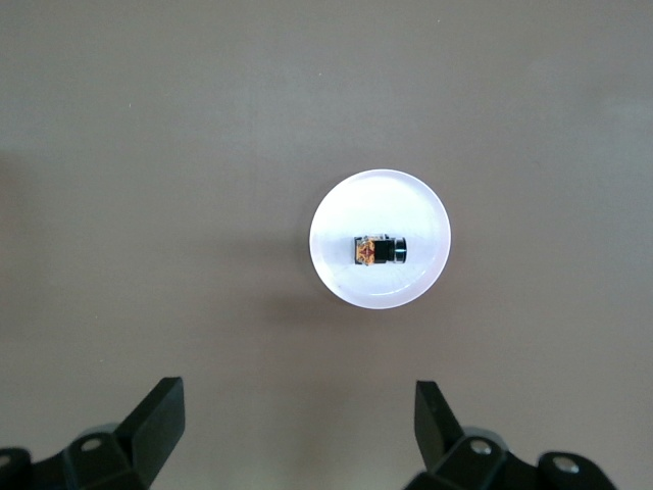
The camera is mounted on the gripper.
is the spot at (212,421) closer than 40 cm to the camera
Answer:
no
I want to know how far the spot at (436,148) is from the camera. Measure in centimetres. Number only.
Answer:
51.6
Q: distance between the spot at (189,365) and the spot at (436,148), in centimetres? Number only.
Answer:
45.1
